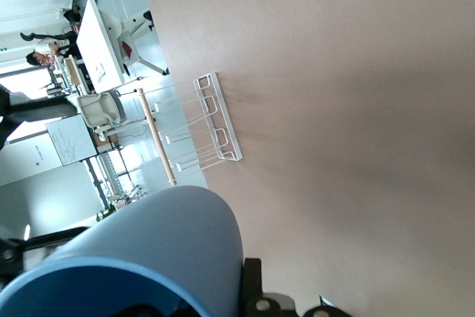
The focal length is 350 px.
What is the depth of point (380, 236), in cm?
55.2
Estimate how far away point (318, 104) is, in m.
0.569
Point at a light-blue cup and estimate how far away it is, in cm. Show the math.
Location: (168, 248)
Edges: (16, 277), (240, 277)
Apparent size = 240 - 16 = 224 px
True size ≈ 6.9 cm
Depth = focal length × true size / apparent size = 350 × 6.9 / 224 = 10.8 cm
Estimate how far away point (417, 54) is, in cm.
38.9
